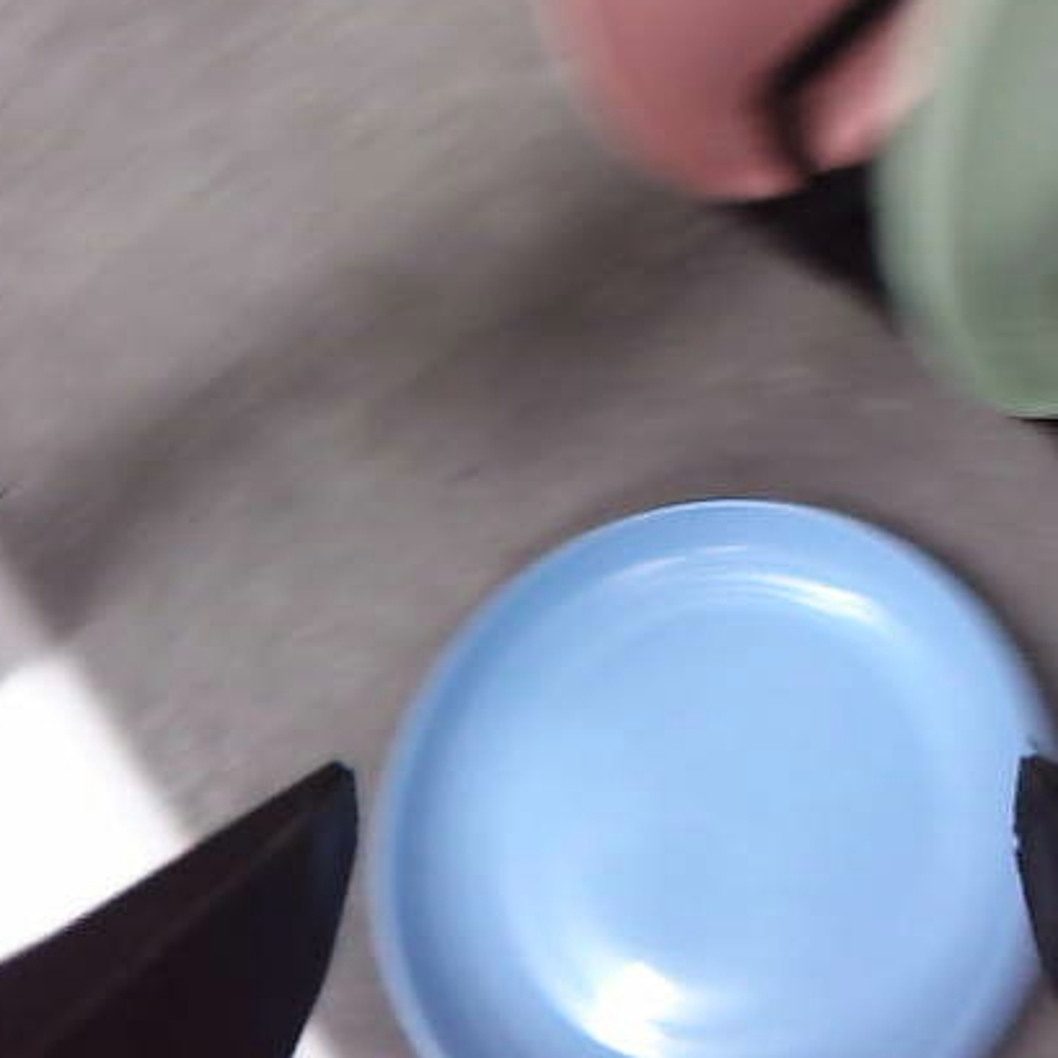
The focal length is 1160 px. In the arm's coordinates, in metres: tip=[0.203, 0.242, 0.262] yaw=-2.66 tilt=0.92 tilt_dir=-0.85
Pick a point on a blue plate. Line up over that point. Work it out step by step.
Blue plate: at (715, 813)
Spot straight below the gripper: (931, 1031)
Gap right in the picture ≈ -0.058 m
Gap up in the picture ≈ 0.061 m
Picture right, in the arm's axes = (cos(yaw), sin(yaw)) = (cos(-2.66), sin(-2.66)) = (-0.886, -0.463)
Picture up, in the arm's axes = (-sin(yaw), cos(yaw)) = (0.463, -0.886)
Move = gap right · picture right + gap up · picture up = -0.058 · (-0.886, -0.463) + 0.061 · (0.463, -0.886) = (0.080, -0.027) m
New position = tip + move = (0.203, 0.242) + (0.080, -0.027) = (0.283, 0.215) m
Distance to move = √(0.080² + (-0.027)²) = 0.084 m
Lined up before moving (within 0.02 m)? 0.084 ≥ 0.02, so no
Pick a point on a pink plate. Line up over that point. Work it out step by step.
Pink plate: at (704, 34)
Spot straight below the gripper: (931, 1031)
Gap right in the picture ≈ -0.040 m
Gap up in the picture ≈ 0.308 m
Picture right, in the arm's axes = (cos(yaw), sin(yaw)) = (cos(-2.66), sin(-2.66)) = (-0.886, -0.463)
Picture up, in the arm's axes = (-sin(yaw), cos(yaw)) = (0.463, -0.886)
Move = gap right · picture right + gap up · picture up = -0.040 · (-0.886, -0.463) + 0.308 · (0.463, -0.886) = (0.178, -0.254) m
New position = tip + move = (0.203, 0.242) + (0.178, -0.254) = (0.381, -0.012) m
Distance to move = √(0.178² + (-0.254)²) = 0.310 m
Lined up before moving (within 0.02 m)? 0.310 ≥ 0.02, so no
